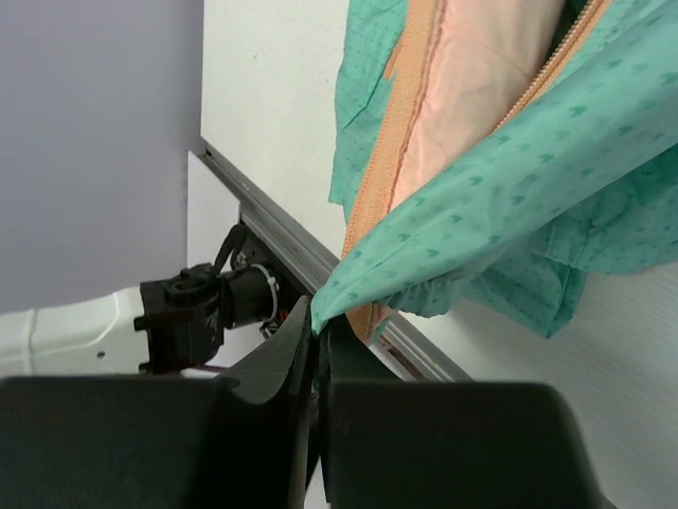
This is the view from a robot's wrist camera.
Question: I'm wondering how far the metal rail @ column 285, row 249 is from the point at column 586, row 38. Measure in millimeters. Roughly is fine.
Answer: About 352 millimeters.

Question: Which is the closer of the two, the point at column 524, row 110 or the metal rail @ column 285, row 249?
Answer: The point at column 524, row 110.

Question: Would the point at column 49, row 35 be more than 300 millimeters from the camera in this shot?
Answer: Yes.

Question: depth of the table @ column 265, row 127
Measure in millimeters. Roughly is fine.
Answer: About 447 millimeters.

Question: Estimate the true distance between the table @ column 265, row 127 and the point at column 49, row 35. Measure in millimeters. Roughly is fine.
Answer: About 288 millimeters.

Question: the depth at the point at column 586, row 38? Measure in millimeters. Roughly is fine.
Answer: About 137 millimeters.

Question: I'd like the distance from the camera to the point at column 238, row 417. Measure in millimeters. Roughly is fine.
Answer: About 42 millimeters.

